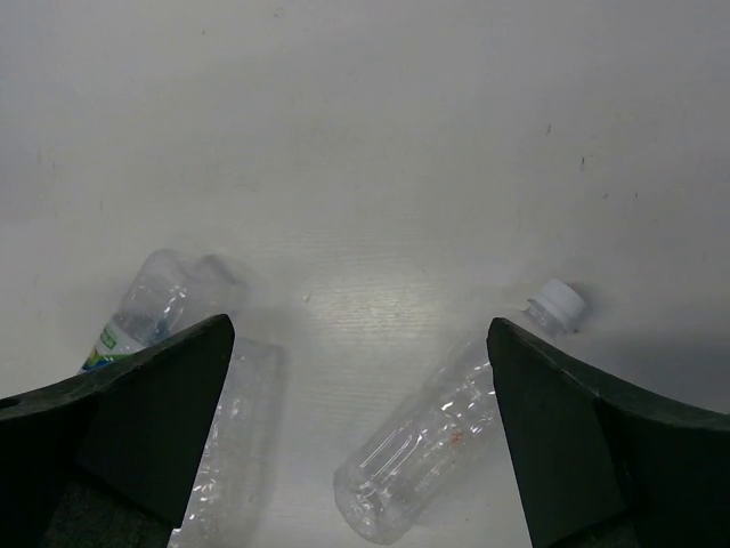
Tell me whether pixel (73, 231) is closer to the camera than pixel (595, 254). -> No
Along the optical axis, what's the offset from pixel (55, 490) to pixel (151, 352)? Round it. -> About 0.04 m
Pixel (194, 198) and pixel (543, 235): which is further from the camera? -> Pixel (194, 198)
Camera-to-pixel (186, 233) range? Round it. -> About 0.42 m
